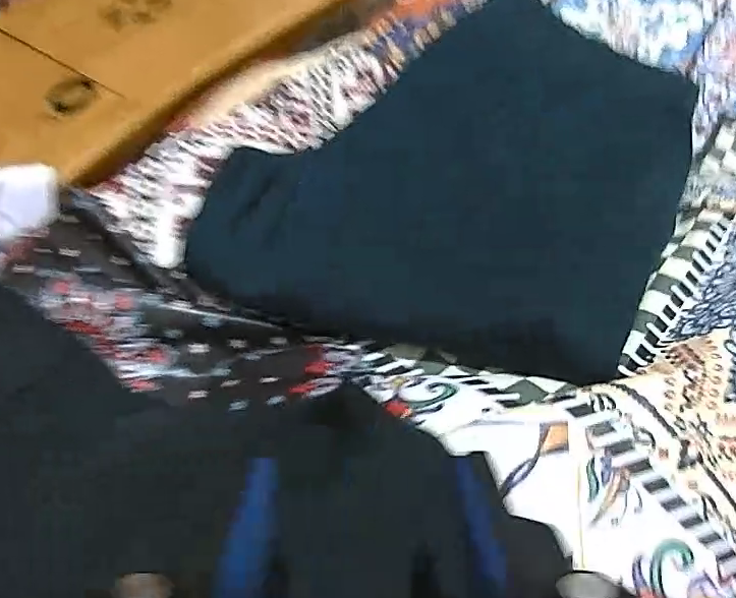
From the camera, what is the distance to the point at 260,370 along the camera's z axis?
32.0 cm

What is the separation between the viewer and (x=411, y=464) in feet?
0.64

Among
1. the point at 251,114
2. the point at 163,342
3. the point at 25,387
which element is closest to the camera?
the point at 25,387

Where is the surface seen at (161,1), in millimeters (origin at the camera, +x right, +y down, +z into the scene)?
(-210, -308, 572)

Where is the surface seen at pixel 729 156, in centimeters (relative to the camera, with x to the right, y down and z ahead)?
(27.5, -11.1, 41.5)

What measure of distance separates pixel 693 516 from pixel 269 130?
13.18 inches

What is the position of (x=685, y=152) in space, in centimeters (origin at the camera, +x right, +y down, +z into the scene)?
(21.2, -9.9, 37.5)

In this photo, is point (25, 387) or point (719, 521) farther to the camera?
point (25, 387)

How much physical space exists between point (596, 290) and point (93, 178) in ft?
1.26

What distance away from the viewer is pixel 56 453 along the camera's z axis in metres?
0.24

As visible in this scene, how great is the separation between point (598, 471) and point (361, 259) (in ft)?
0.53

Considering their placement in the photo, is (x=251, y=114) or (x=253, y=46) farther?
(x=253, y=46)

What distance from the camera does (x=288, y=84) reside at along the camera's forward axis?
1.425ft

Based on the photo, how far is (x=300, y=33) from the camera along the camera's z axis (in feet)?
1.89

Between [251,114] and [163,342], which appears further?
[251,114]

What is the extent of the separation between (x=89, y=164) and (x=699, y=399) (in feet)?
1.44

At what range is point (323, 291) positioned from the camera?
0.31 meters

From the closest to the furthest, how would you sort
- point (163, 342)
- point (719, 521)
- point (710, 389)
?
1. point (719, 521)
2. point (710, 389)
3. point (163, 342)

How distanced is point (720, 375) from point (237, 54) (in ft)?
1.52

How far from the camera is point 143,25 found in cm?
54.7

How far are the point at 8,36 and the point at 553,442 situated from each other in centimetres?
66.5

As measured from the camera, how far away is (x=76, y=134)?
0.46 m

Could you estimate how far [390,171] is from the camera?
0.36m
